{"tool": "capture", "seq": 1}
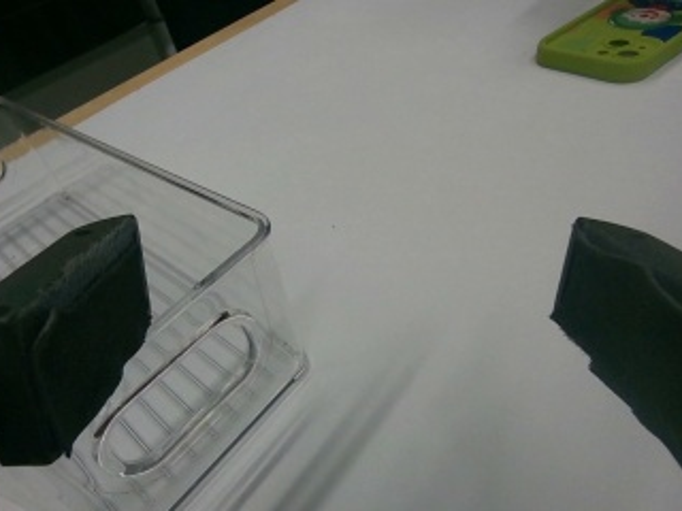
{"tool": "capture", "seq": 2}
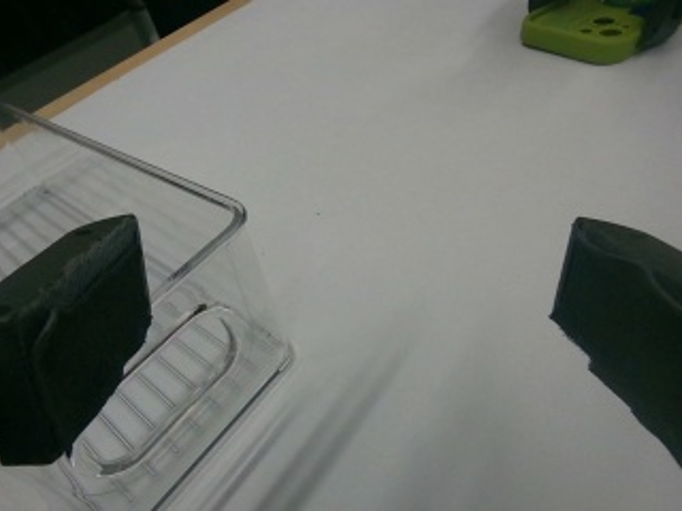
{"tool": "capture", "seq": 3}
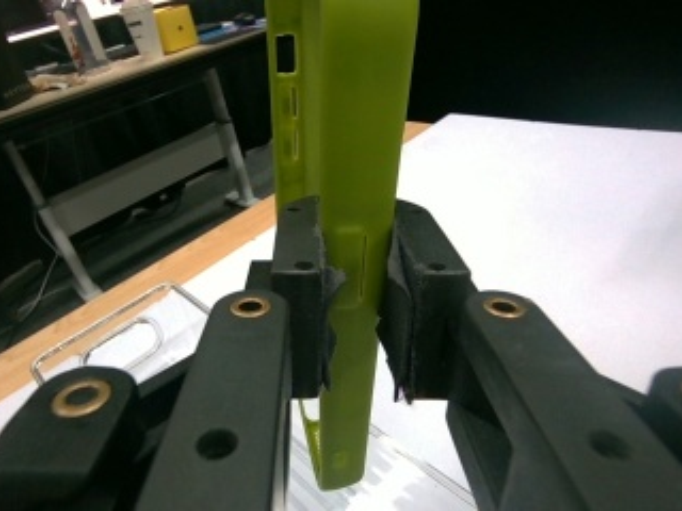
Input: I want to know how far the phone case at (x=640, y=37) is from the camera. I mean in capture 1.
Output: 32.6 centimeters from the camera.
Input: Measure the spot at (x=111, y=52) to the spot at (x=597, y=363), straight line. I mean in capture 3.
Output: Somewhere around 149.0 centimeters.
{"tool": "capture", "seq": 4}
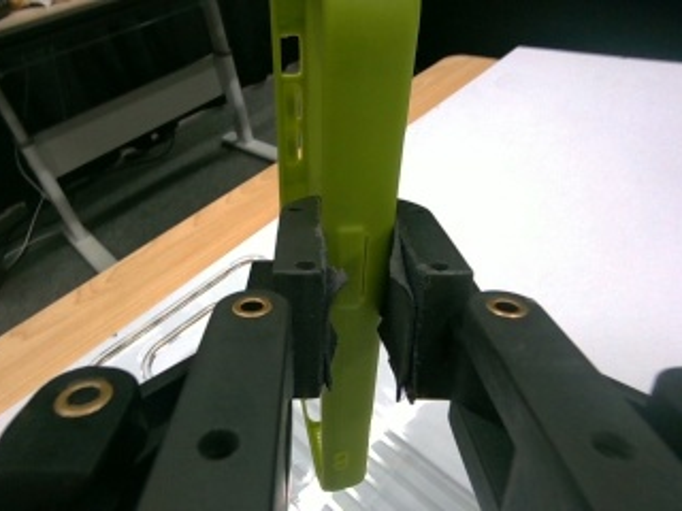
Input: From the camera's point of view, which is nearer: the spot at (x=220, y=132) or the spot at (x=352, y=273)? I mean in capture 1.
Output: The spot at (x=352, y=273), I think.
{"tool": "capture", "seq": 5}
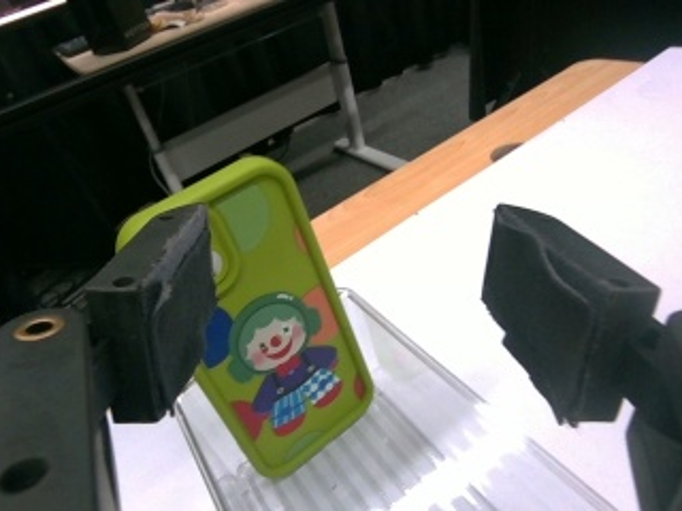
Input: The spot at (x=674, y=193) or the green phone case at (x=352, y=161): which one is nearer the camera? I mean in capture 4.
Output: The closer one is the green phone case at (x=352, y=161).
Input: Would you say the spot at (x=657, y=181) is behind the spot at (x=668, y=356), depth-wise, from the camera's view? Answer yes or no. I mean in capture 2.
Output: Yes.
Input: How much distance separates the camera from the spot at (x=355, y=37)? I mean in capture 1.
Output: That's 44.8 centimeters.
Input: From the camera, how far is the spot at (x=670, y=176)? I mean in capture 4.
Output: Depth: 37.8 centimeters.
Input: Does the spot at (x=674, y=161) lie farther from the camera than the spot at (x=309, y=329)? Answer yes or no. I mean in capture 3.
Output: Yes.
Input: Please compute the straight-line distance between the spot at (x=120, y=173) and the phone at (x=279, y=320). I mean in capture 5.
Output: Estimated: 167.1 centimeters.
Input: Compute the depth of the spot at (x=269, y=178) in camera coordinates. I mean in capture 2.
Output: 27.4 centimeters.
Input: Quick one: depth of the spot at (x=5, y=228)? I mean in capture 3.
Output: Roughly 162.5 centimeters.
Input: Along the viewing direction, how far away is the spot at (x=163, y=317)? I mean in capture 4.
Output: About 31.7 centimeters from the camera.
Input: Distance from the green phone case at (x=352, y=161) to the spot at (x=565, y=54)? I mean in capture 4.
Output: Roughly 61.5 centimeters.
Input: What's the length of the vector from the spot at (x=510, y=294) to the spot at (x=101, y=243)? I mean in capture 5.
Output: 168.6 centimeters
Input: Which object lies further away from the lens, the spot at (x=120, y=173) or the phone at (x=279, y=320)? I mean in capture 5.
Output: The spot at (x=120, y=173), by depth.
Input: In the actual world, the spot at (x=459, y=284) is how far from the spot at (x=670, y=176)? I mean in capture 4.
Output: approx 38.7 centimeters
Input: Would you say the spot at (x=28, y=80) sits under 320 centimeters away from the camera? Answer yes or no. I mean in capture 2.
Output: Yes.
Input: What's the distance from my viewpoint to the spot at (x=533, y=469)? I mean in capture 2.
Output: It's about 14.2 centimeters away.
